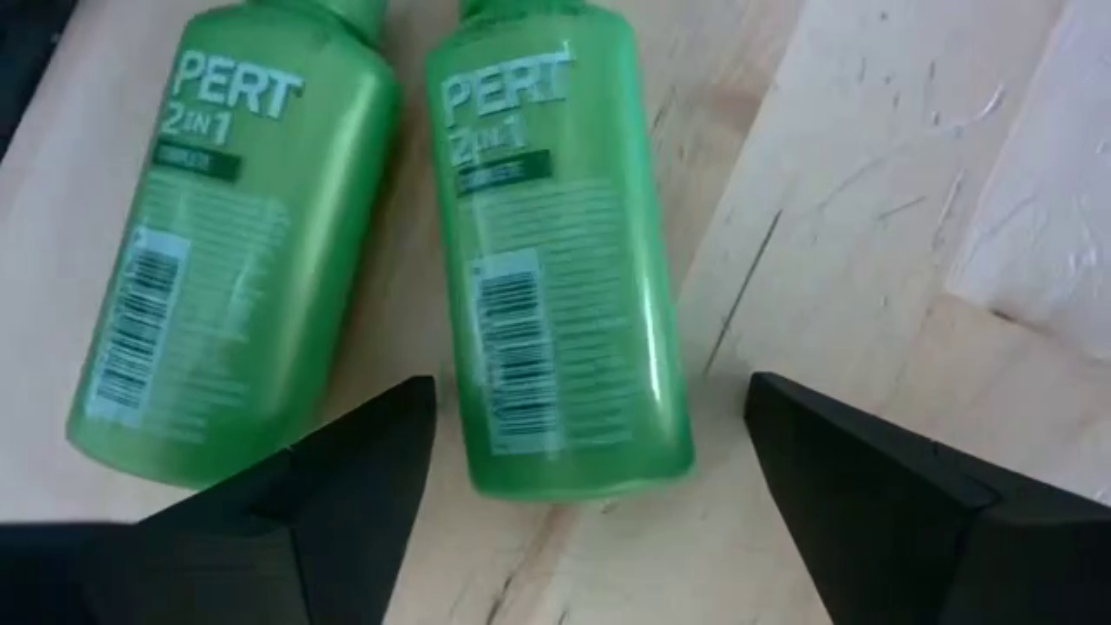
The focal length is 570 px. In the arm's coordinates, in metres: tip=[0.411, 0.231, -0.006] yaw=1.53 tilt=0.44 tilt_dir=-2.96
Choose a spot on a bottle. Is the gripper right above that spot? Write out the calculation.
Bottle: at (236, 261)
Going straight down, the gripper lands at: (606, 404)
Error right in the image: about -0.056 m
Error up in the image: about 0.024 m
Image right, in the arm's axes = (cos(yaw), sin(yaw)) = (cos(1.53), sin(1.53)) = (0.041, 0.999)
Image up, in the arm's axes = (-sin(yaw), cos(yaw)) = (-0.999, 0.041)
Move = error right * image right + error up * image up = -0.056 * (0.041, 0.999) + 0.024 * (-0.999, 0.041) = (-0.026, -0.055) m
Target = tip + move = (0.411, 0.231) + (-0.026, -0.055) = (0.385, 0.176) m
Distance to move = sqrt((-0.026)^2 + (-0.055)^2) = 0.061 m
Lined up (within 0.02 m)? 0.061 >= 0.02, so no
